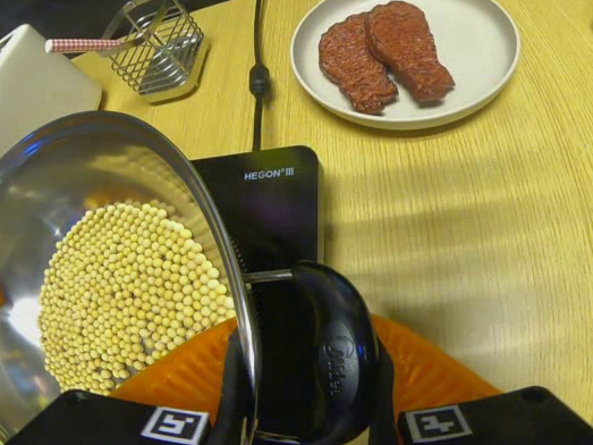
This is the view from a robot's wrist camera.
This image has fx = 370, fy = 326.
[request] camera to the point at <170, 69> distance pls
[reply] That's 33.1 cm.
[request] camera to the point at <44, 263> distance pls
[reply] That's 23.4 cm.
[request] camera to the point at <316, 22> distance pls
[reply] That's 30.2 cm.
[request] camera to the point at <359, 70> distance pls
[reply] That's 27.0 cm.
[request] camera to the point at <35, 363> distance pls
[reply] That's 20.4 cm.
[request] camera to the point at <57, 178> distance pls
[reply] That's 21.8 cm.
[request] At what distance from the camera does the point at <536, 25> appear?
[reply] 24.9 cm.
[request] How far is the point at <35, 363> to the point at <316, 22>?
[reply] roughly 41.9 cm
